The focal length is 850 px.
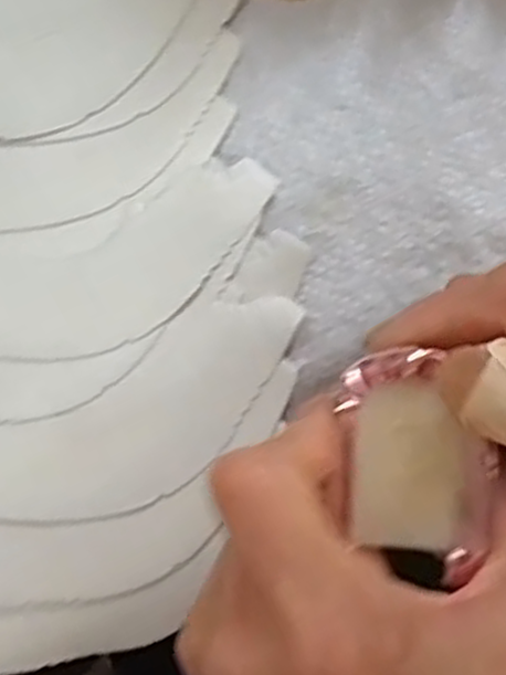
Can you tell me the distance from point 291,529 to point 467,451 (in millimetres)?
54

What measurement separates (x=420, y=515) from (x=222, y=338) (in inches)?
3.26

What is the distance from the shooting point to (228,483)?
0.588 feet

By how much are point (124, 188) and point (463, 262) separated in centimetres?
11.0

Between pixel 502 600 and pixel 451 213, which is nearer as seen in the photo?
pixel 502 600

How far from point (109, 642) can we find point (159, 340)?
0.09 metres

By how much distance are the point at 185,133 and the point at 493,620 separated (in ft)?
0.56

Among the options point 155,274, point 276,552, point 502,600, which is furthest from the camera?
point 155,274

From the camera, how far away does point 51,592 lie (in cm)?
26.0

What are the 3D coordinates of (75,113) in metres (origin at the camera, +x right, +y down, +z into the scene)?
(-0.057, -0.073, 0.274)

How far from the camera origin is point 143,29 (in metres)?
0.28

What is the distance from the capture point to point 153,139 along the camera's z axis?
272 millimetres

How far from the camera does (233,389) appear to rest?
10.03 inches

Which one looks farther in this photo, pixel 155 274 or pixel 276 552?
pixel 155 274

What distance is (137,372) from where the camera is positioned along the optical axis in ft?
0.85

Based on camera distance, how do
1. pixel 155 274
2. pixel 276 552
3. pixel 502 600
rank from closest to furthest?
pixel 276 552, pixel 502 600, pixel 155 274

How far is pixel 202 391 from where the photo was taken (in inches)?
10.03

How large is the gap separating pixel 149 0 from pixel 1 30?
0.05 metres

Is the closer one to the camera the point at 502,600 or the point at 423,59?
the point at 502,600

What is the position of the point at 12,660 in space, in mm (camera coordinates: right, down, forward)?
(-70, 93, 263)

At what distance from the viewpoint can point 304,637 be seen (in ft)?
0.57

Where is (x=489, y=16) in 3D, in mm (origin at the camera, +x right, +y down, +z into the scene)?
(80, -109, 274)

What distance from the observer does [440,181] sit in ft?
0.87
